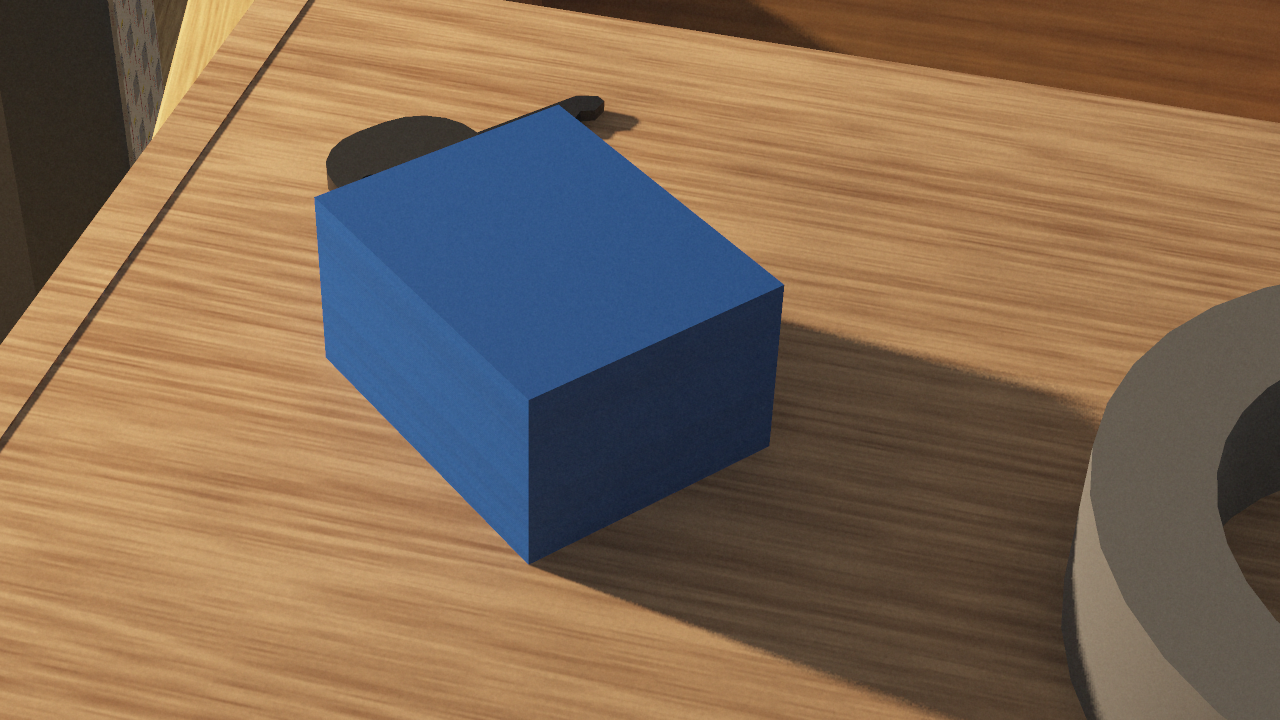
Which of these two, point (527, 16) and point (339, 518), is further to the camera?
point (527, 16)

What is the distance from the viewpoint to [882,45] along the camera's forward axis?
20.42 inches

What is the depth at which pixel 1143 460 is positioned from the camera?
29.2 cm

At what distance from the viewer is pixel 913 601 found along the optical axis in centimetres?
30.5

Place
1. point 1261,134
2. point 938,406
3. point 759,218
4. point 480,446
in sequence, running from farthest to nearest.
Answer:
point 1261,134, point 759,218, point 938,406, point 480,446

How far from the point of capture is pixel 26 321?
13.52 inches

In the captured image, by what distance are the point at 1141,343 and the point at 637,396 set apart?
0.090 m

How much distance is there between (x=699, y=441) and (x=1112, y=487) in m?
0.059

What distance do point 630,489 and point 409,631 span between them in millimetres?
37

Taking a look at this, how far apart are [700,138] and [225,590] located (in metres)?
0.127

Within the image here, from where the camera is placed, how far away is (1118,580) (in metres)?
0.275

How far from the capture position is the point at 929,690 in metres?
0.293

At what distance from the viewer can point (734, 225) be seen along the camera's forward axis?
36.9 cm

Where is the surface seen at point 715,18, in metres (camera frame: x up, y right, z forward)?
(0.079, 0.017, 0.525)

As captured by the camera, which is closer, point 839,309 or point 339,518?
point 339,518

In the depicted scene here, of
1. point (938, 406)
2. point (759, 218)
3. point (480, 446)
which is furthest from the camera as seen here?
point (759, 218)

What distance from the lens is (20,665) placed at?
29.1 cm

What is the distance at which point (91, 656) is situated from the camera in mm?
292

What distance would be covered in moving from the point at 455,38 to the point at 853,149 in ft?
0.251

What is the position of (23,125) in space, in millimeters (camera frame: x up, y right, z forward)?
(188, -495, 1827)

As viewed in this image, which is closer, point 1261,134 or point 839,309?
point 839,309

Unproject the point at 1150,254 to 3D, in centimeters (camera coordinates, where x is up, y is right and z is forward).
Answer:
(1.7, 8.2, 36.6)
